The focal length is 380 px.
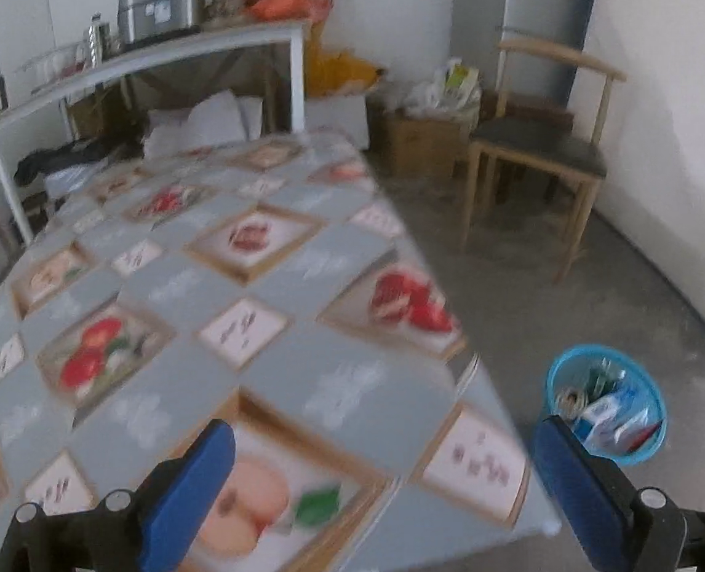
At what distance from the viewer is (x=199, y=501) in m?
0.082

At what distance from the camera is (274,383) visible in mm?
255

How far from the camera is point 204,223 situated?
0.451 m

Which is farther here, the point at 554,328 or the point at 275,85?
the point at 275,85

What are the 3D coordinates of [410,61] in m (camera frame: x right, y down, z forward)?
(0.322, -1.411, 2.035)

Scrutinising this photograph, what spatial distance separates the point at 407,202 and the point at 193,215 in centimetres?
114.5

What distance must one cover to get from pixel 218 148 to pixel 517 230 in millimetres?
1103

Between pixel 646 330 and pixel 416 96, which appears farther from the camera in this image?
pixel 416 96

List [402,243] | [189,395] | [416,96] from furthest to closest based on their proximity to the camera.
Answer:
[416,96], [402,243], [189,395]

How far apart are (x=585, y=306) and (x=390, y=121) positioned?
1164 millimetres

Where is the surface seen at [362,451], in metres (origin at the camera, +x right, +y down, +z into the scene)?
(0.004, 0.098, 0.209)

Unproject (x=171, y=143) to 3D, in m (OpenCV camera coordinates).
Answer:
(-0.719, -0.572, 1.301)

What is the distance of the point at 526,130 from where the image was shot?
1.047 meters

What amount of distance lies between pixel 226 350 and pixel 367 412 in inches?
4.90

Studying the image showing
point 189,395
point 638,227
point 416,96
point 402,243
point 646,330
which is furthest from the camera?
point 416,96

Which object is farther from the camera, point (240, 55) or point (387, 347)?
point (240, 55)

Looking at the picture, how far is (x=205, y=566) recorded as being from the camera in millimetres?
154

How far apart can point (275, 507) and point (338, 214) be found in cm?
32.7

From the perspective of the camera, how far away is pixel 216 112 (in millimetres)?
1396

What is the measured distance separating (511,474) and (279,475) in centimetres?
13.9

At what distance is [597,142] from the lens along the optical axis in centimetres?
102.0

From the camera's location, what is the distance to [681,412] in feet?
2.193

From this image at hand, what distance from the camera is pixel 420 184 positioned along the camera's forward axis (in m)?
1.644
